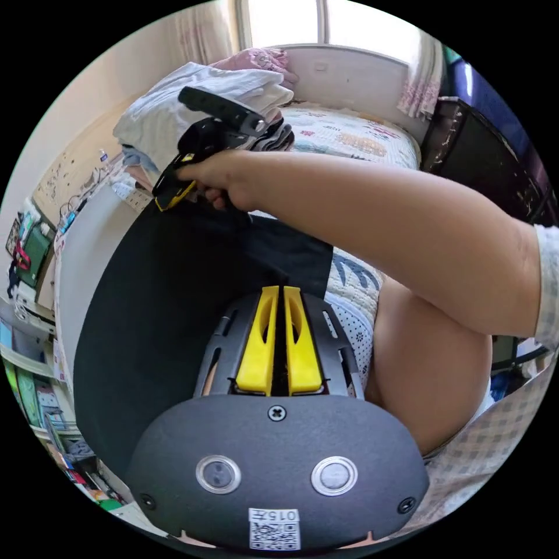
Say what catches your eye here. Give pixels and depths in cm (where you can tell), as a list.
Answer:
- bed (349, 137)
- black t-shirt (174, 303): 18.7 cm

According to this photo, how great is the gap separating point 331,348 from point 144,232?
1.165 ft

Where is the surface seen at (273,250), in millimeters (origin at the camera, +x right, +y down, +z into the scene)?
(-10, -45, 212)

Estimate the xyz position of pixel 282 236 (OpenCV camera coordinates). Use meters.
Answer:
(0.002, -0.068, 0.227)

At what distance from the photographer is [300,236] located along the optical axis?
22.9 cm

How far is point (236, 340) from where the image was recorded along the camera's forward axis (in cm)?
7.7

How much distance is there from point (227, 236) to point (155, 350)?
0.616ft

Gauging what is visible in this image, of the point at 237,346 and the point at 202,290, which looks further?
the point at 202,290

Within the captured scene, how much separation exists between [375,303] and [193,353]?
0.236m

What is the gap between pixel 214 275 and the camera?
199mm

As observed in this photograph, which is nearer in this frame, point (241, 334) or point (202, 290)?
point (241, 334)

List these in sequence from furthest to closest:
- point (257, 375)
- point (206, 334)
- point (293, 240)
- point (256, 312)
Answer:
point (293, 240) → point (206, 334) → point (256, 312) → point (257, 375)

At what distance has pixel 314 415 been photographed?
0.144 feet

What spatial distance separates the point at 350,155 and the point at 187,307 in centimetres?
52.2

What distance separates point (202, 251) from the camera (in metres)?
0.213

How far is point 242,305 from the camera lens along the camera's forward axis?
0.099m

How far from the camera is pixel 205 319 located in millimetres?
178

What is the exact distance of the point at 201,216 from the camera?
243 mm
